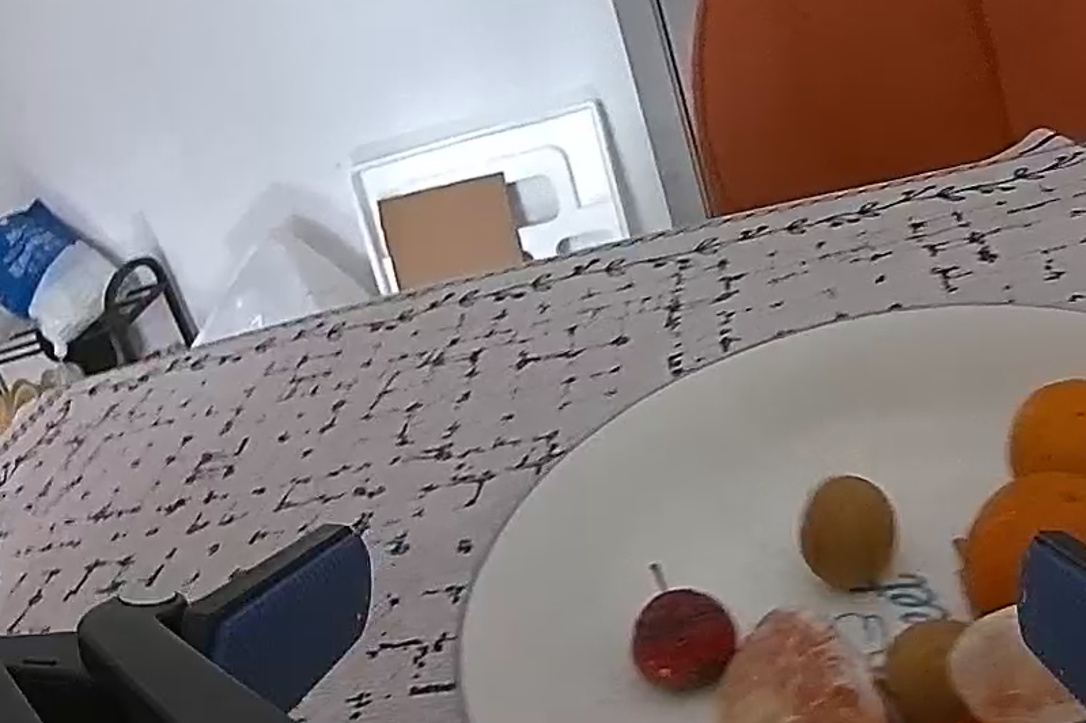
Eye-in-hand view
How wide does the red fruit located at [685, 638] measure? Reply in plain English.
Answer: 2.5 cm
Next: the white plate located at [700, 477] or the red fruit located at [685, 638], which is closer to the camera? Reply in plain English.
Answer: The red fruit is closer.
The peeled pomelo segment located at [798, 692] is how far from the camera? Reply in plain English.
Answer: That's 20.1 cm.
What's the 3D distance the peeled pomelo segment located at [798, 692] to the white plate located at [700, 477]? Reply in plain English.
Answer: It comes to 9.3 cm.
